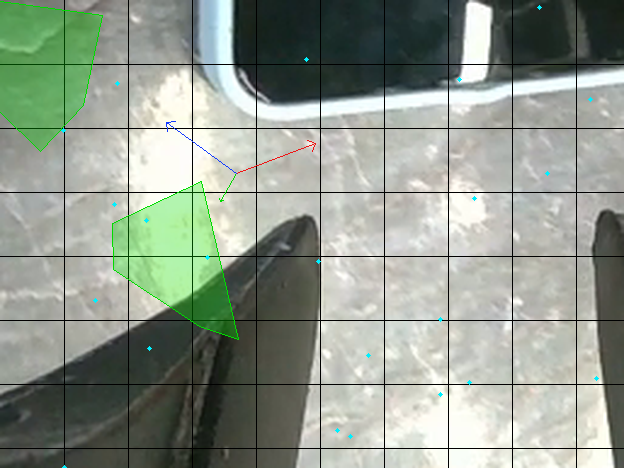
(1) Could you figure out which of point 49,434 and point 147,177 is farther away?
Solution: point 147,177
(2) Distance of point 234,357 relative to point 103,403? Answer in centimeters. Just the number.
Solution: 1.7
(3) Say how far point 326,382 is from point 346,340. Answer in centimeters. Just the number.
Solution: 1.1
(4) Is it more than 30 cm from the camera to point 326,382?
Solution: No
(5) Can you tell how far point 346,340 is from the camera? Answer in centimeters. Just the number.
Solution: 23.8
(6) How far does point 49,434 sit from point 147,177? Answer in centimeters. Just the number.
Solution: 12.7
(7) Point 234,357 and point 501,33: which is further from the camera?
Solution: point 501,33
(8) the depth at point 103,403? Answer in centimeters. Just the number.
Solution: 8.5
